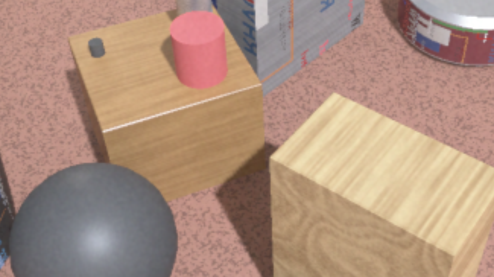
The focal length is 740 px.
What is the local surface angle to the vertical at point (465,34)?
About 2°
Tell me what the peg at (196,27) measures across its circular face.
About 2.4 centimeters
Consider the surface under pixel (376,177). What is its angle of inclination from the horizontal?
About 0°
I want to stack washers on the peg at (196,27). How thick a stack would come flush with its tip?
About 2.5 centimeters
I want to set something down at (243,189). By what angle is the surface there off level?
About 0°
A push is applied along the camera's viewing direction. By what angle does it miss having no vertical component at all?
About 47°
